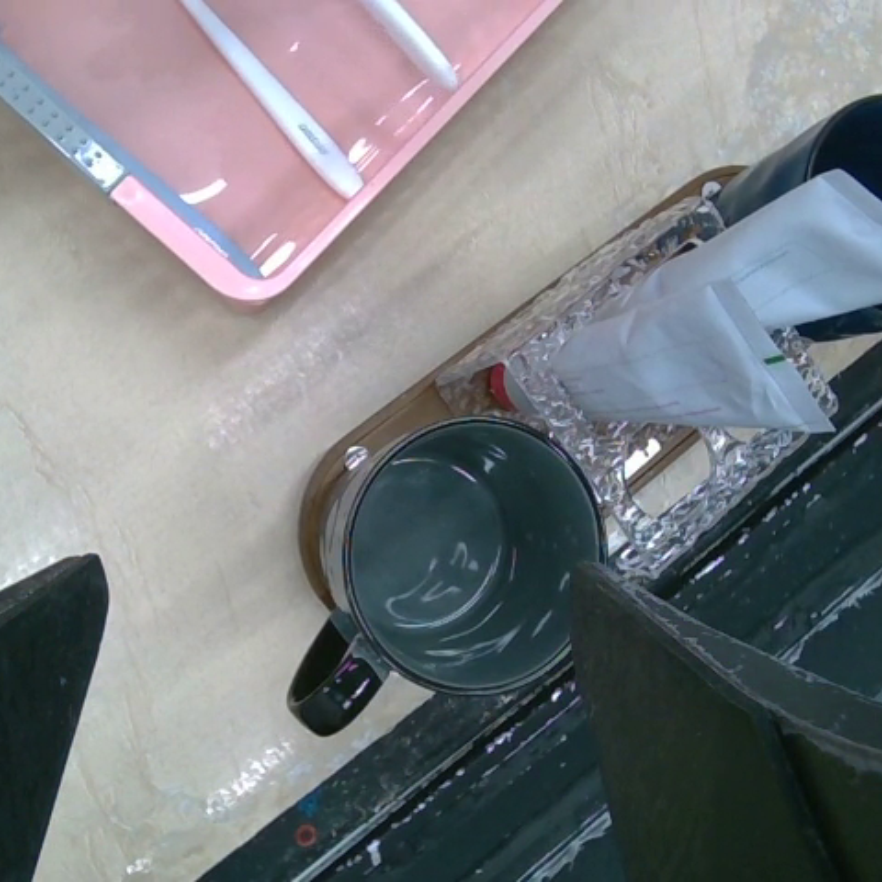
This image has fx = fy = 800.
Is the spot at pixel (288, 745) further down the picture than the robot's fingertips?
yes
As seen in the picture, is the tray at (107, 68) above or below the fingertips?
above
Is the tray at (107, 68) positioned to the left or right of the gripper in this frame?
left
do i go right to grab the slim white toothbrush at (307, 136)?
no
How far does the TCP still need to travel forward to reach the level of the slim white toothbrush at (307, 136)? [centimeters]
26.2 cm
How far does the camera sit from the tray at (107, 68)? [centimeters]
34.7 cm
